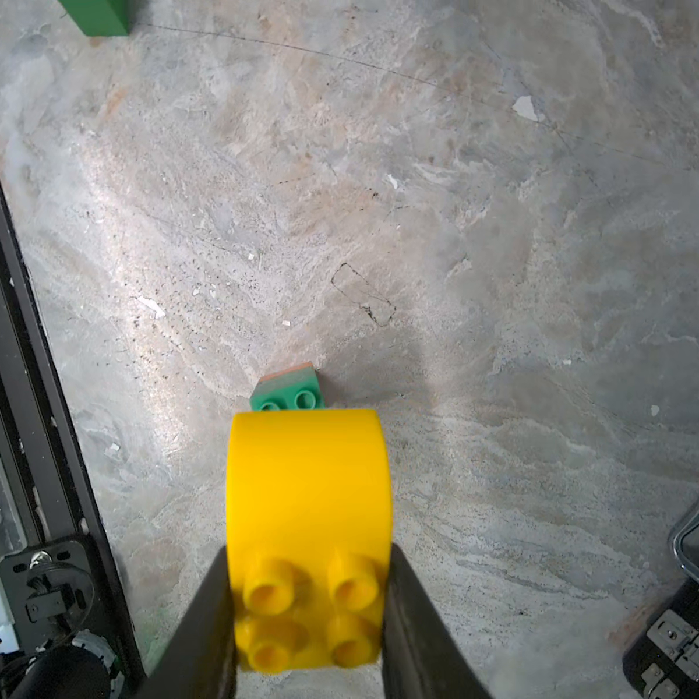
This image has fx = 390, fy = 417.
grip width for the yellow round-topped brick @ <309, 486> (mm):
32
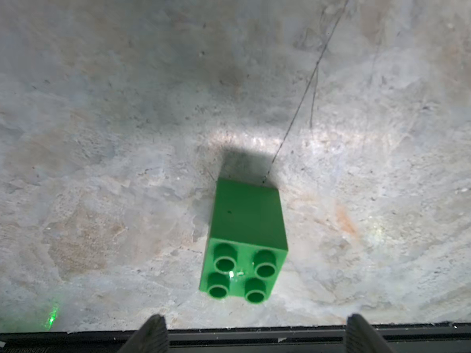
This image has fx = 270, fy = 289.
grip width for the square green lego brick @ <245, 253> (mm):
32
